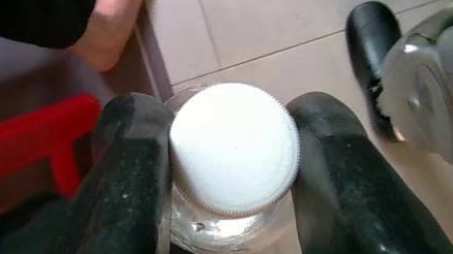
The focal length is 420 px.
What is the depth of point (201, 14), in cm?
66.1
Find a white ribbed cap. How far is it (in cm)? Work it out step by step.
Location: (234, 135)
Edges: (234, 84), (234, 216)
Size in pixels = 216 - 84 = 132 px
Physical size ≈ 2.7 cm
Distance = focal length · physical size / size in pixels = 420 · 2.7 / 132 = 8.6 cm
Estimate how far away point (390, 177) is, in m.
0.066
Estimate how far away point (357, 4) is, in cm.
60.6
